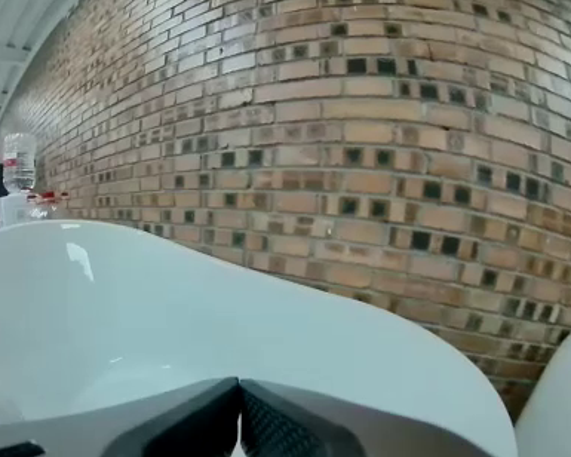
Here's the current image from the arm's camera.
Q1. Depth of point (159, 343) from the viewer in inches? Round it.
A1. approx. 25 inches

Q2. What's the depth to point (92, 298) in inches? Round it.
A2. approx. 23 inches

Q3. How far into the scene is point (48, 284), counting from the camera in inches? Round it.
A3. approx. 18 inches

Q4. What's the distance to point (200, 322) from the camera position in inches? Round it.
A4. approx. 25 inches

